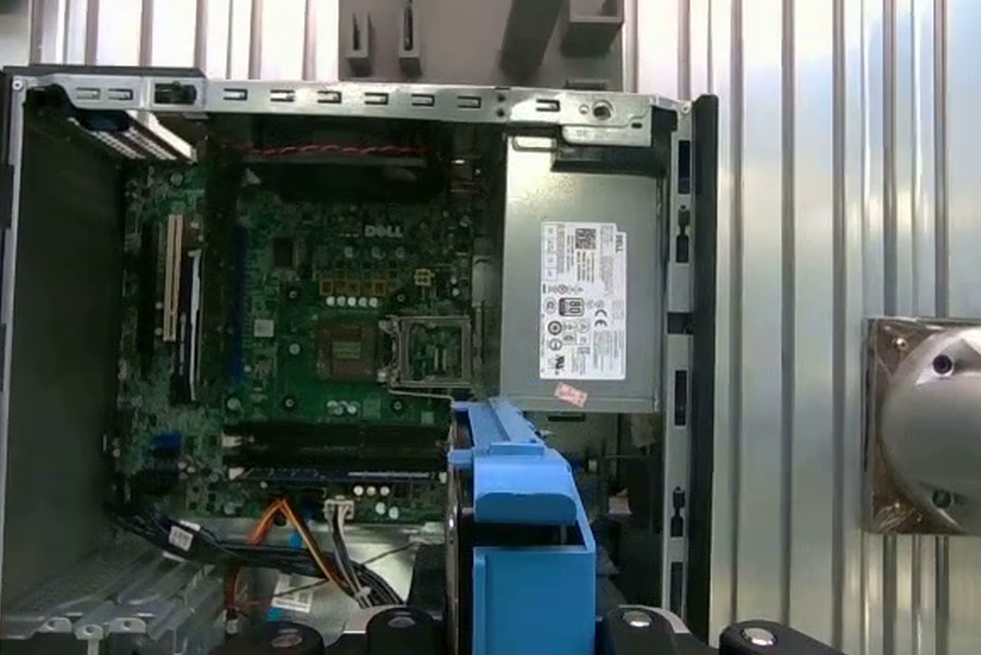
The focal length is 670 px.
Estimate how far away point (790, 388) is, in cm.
49.6
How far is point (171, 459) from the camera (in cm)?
45.7
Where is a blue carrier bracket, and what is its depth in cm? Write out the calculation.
Location: (531, 621)
Edge pixels: (474, 559), (595, 548)
Apparent span = sqrt((595 - 474)^2 + (559 - 548)^2) = 121 px
True span ≈ 2.1 cm
Depth = focal length * true span / apparent span = 670 * 2.1 / 121 = 11.6 cm
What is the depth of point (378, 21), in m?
0.485
